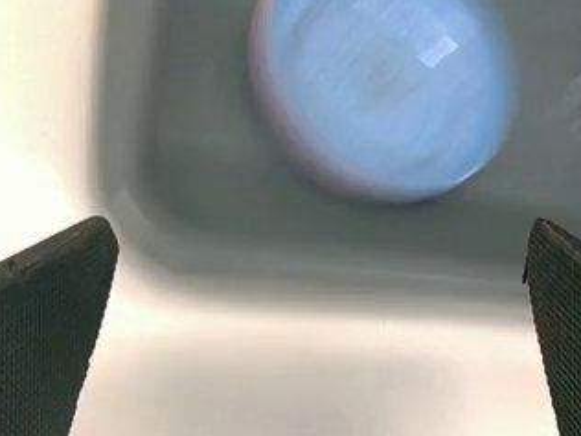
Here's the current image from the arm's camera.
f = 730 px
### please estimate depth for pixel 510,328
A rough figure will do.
21 in.

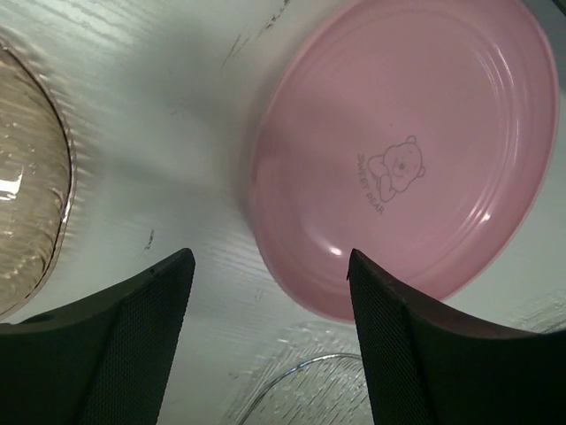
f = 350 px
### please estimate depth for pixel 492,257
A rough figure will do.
10 in.

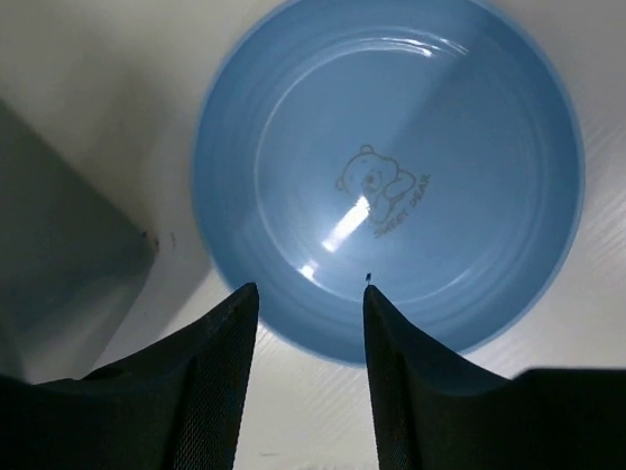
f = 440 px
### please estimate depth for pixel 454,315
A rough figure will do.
10 in.

